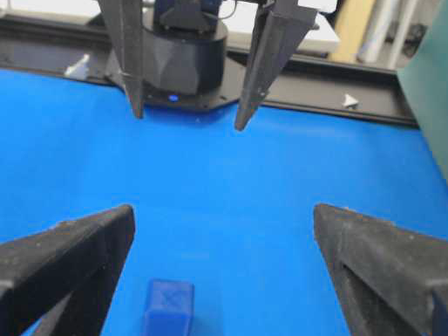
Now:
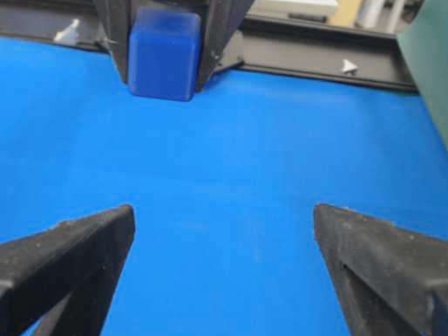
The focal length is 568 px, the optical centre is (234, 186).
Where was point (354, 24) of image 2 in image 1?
[355, 60]
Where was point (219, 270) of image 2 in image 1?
[223, 299]
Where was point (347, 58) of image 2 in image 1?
[348, 92]
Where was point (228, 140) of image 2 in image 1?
[233, 172]
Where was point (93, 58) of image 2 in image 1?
[102, 92]
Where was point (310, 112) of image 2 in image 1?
[313, 145]
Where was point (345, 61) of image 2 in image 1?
[347, 96]
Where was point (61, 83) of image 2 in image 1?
[71, 115]
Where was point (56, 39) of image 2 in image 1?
[66, 73]
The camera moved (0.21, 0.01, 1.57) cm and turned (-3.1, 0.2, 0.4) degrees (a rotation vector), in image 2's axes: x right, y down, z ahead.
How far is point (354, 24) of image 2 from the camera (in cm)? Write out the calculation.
Match in image 1: (355, 60)
Lens distortion: small
Corrected for the turn = (355, 60) rotated by (3.1, -0.2, -0.4) degrees = (354, 27)
Shift in y = 27 - 24 = 3 px, too small to triangulate
Estimated depth ~ 241.2 cm
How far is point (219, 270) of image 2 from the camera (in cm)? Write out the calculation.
Match in image 1: (223, 299)
Lens distortion: small
Corrected for the turn = (223, 299) rotated by (3.1, -0.2, -0.4) degrees = (222, 267)
Shift in x = 222 - 219 = 3 px, too small to triangulate
Estimated depth ~ 50.5 cm
